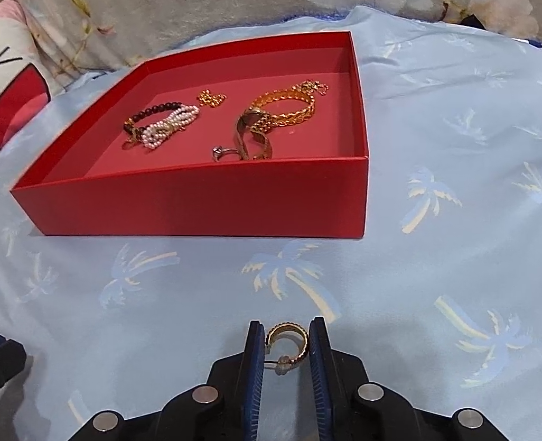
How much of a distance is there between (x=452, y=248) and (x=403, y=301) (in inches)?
1.69

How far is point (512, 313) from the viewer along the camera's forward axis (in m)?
0.116

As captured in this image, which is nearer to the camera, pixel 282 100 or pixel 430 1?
pixel 282 100

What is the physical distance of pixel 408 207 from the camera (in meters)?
0.175

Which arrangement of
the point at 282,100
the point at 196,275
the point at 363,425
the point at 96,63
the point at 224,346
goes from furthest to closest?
the point at 96,63 > the point at 282,100 > the point at 196,275 > the point at 224,346 > the point at 363,425

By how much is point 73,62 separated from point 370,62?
56.1 centimetres

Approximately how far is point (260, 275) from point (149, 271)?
65 mm

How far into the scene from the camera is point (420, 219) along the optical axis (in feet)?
0.551

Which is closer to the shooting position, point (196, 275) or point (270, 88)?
point (196, 275)

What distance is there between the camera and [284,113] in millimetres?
253

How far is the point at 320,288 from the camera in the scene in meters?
0.148

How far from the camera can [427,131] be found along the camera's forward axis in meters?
0.227

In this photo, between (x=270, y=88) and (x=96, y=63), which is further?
(x=96, y=63)

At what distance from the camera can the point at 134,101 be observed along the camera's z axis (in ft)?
1.093

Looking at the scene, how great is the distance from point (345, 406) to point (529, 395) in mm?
91

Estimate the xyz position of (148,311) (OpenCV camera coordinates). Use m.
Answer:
(-0.063, 0.045, 0.153)

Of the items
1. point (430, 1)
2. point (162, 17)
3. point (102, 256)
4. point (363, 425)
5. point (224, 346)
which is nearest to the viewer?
point (363, 425)

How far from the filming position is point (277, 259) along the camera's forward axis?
16.4 centimetres

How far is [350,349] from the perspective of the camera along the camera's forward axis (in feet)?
0.406

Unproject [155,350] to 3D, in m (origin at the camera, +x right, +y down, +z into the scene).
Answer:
(-0.055, 0.059, 0.137)

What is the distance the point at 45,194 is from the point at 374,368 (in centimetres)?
21.5

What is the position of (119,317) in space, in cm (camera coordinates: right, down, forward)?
(-8.1, 4.9, 15.4)
